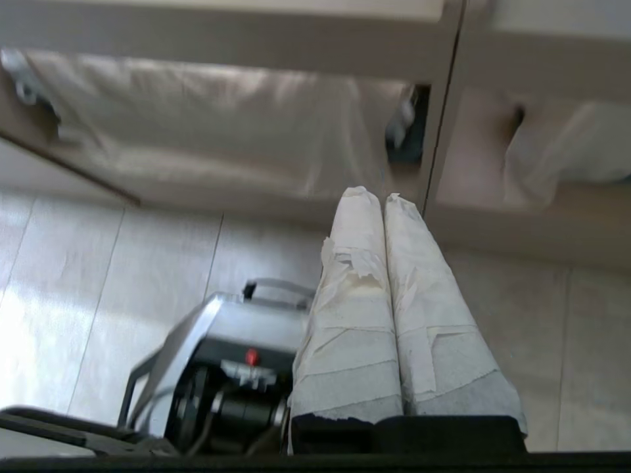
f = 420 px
- So which is further, the surface at (257,209) or the surface at (44,347)?
- The surface at (44,347)
- What's the depth of the surface at (87,390) in this frame?
- 126.0 centimeters
- Is the surface at (152,163) at less than 66 centimeters from the camera?
- Nope
- The surface at (325,163) to the surface at (87,390), how far?
- 99.9 centimeters
- How much further away from here is the surface at (290,276) than the surface at (325,163)?
- 41.1 centimeters
- Please verify whether the lens is less than 60 centimeters from the surface at (178,313).
- Nope
- How far is the surface at (257,209) located from the surface at (178,313)?
- 39.9 centimeters
